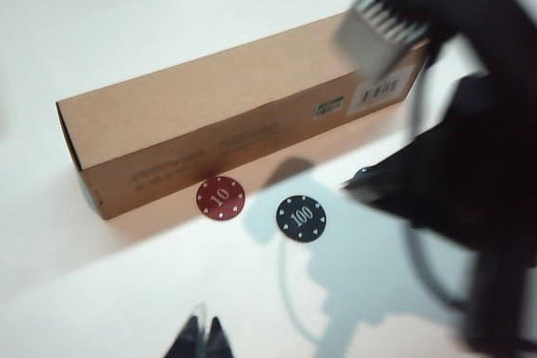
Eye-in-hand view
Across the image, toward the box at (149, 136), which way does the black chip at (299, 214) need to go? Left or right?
left

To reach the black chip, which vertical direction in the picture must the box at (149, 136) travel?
down

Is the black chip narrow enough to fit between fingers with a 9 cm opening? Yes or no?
yes

